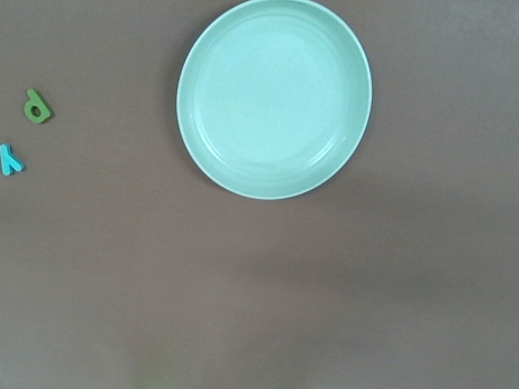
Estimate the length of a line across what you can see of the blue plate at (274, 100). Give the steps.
Real size ≈ 19.6 cm
Edges: (178, 97), (371, 97)
Apparent size = 371 − 178 = 193 px
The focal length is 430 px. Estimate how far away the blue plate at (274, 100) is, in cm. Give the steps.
Depth = focal length × real size ÷ apparent size = 430 × 19.6 ÷ 193 = 43.7 cm
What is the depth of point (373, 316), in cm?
58.3
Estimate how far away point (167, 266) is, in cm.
55.1
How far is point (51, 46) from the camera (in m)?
0.43
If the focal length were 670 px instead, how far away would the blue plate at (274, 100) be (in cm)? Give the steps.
Depth = focal length × real size ÷ apparent size = 670 × 19.6 ÷ 193 = 68.0 cm
